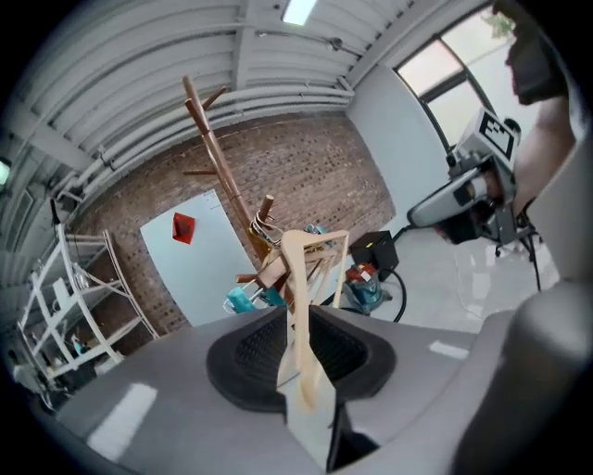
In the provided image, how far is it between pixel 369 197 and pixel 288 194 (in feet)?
4.46

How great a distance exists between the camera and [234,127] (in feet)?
4.46

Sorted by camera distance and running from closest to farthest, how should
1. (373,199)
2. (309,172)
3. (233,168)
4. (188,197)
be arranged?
(188,197) < (233,168) < (309,172) < (373,199)

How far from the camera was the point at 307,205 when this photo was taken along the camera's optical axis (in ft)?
5.37

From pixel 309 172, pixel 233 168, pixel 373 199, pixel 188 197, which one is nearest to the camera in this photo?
pixel 188 197

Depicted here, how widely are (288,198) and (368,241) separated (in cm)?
109.0

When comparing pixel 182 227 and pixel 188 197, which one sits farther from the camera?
pixel 188 197

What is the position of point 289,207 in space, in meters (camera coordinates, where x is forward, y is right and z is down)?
(1.556, -0.075, -0.333)

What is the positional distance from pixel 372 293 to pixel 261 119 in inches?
94.78

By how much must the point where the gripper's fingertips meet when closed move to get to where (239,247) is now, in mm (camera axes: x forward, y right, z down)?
(679, -342, 9)

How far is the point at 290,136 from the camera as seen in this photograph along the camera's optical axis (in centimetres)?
161.2

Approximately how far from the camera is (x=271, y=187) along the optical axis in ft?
4.90

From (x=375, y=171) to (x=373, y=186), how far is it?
357mm

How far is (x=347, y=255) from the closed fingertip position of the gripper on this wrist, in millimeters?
1837

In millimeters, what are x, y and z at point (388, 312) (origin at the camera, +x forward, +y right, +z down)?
(1040, 839, 686)

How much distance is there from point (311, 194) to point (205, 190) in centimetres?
119.7

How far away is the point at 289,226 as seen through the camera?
1.54m

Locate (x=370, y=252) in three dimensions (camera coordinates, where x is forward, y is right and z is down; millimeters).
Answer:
(1454, 830, 181)

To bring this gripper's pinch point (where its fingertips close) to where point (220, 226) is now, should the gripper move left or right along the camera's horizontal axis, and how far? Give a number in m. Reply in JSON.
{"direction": "left", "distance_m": 0.448}

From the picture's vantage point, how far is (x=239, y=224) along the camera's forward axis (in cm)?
135.4

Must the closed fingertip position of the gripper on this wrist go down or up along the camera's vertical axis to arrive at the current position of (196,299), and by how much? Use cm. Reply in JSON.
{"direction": "down", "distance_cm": 30.5}

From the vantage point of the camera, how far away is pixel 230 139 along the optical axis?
4.391 feet

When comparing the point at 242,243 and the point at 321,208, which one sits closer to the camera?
the point at 242,243

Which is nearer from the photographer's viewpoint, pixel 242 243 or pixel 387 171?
pixel 242 243

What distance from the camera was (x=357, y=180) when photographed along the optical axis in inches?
77.78

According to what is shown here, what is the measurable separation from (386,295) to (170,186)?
2.43 metres

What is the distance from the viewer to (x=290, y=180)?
157.7 cm
